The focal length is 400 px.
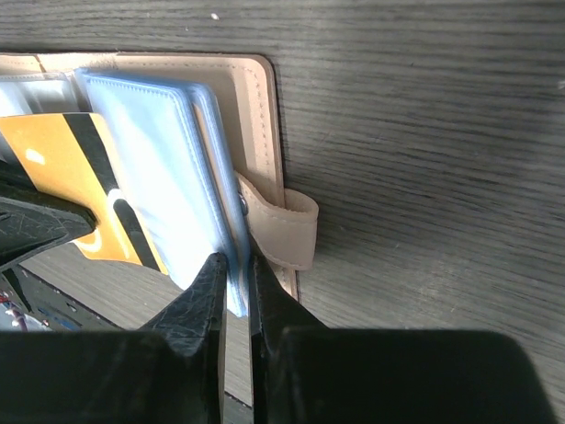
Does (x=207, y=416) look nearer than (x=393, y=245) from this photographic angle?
Yes

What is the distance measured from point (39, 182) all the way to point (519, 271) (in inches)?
7.16

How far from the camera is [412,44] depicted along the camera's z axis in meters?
0.085

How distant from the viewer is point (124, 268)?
231 mm

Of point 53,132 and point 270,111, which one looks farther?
point 53,132

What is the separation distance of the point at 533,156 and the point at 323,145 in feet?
0.156

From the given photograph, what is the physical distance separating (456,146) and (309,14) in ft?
0.147

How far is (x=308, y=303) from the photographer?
155mm

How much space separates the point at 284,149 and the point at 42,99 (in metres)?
0.110

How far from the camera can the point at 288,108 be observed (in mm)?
109

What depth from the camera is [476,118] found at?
87 mm

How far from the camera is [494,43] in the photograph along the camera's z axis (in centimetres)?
7.8

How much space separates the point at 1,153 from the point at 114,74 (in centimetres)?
8.7

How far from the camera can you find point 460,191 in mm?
99

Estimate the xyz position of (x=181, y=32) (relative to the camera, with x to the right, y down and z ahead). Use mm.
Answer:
(-29, -52, 112)

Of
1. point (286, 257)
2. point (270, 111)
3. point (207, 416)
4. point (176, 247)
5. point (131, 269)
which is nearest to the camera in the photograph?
point (207, 416)

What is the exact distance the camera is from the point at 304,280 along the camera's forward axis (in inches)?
5.81

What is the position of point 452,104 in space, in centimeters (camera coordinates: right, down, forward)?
(3.6, -2.3, 8.8)

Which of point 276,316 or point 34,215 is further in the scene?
point 34,215

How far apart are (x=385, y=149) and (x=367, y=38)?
27 millimetres

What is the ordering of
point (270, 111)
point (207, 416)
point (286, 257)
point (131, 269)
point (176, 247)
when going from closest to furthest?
point (207, 416)
point (270, 111)
point (286, 257)
point (176, 247)
point (131, 269)

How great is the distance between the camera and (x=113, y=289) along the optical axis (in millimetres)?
262

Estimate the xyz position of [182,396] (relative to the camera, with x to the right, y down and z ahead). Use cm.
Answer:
(-1.1, 2.0, 4.3)
